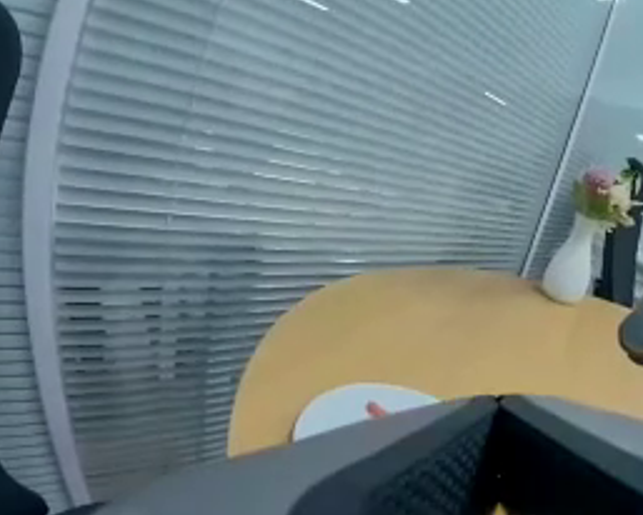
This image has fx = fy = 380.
(1) Give me the direct distance from the surface at column 591, row 301 to the surface at column 571, row 3. In cm, please. Answer in JSON.
Solution: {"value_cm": 75.3}
(2) Where in the image can you see the plate? Answer in JSON.
Solution: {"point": [329, 416]}
